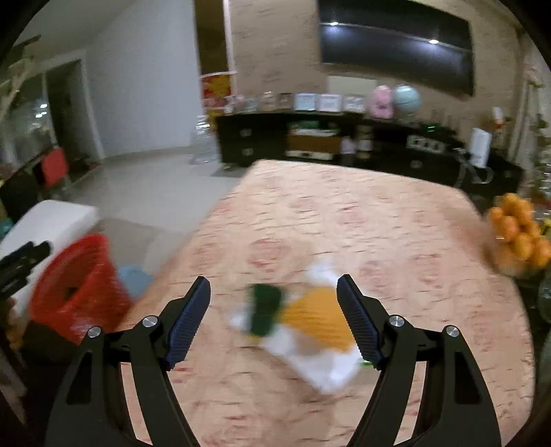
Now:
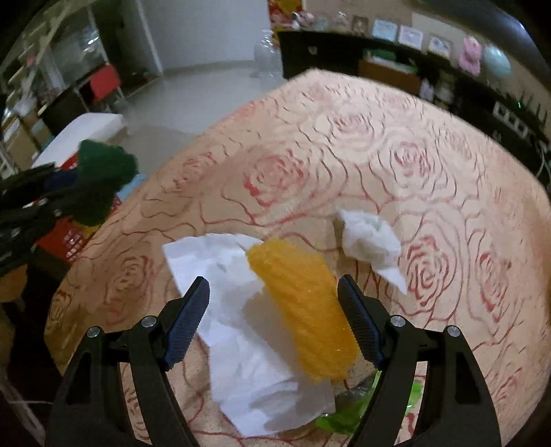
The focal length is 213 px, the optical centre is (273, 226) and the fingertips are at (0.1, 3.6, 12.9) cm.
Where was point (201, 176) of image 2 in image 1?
[213, 261]
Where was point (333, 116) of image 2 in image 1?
[290, 202]
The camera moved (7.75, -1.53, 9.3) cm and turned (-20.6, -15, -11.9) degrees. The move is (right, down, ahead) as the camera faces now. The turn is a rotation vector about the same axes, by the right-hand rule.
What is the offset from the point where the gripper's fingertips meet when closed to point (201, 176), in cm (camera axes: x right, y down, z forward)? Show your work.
Same point in image 1: (213, 261)
Lens distortion: small
Corrected for the turn = (213, 261) rotated by (20.6, 15, 11.9) degrees = (272, 177)
Disparity in x = 272 - 201 = 71 px
Pixels from centre = 272 - 273 = -1 px
Depth = (focal length × move right - pixels from centre × move ahead) / disparity = (213 × 7.75 - (-1) × 9.3) / 71 = (1650.75 - (-9.3)) / 71 = 1660.05 / 71 = 23.4 cm
Right of the camera ≈ -8.4 cm
Down from the camera ≈ -5.8 cm
From the fingertips = (right, down, depth) - fingertips = (-8.4, -5.8, 23.4) - (0.1, 3.6, 12.9) = (-8.5, -9.4, 10.5) cm
Is that point where the fingertips would close? no
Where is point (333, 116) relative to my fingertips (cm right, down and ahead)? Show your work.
Same point in image 1: (290, 202)
Lens distortion: too large to triangulate
Depth by eye ≈ 26.7 cm
Right of the camera ≈ 8.5 cm
Down from the camera ≈ -15.7 cm
From the fingertips = (right, down, depth) - fingertips = (8.5, -15.7, 26.7) - (0.1, 3.6, 12.9) = (8.4, -19.3, 13.8) cm
Is that point where the fingertips would close? no
